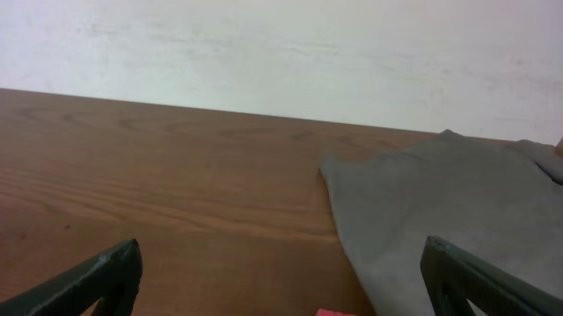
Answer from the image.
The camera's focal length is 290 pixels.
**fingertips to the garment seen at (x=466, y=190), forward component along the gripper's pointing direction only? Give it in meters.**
around 0.268 m

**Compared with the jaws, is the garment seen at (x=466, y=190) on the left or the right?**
right

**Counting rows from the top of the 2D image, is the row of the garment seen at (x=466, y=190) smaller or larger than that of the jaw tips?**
smaller

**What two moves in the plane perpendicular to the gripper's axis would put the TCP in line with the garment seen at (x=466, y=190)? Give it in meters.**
right 0.258 m, down 0.133 m

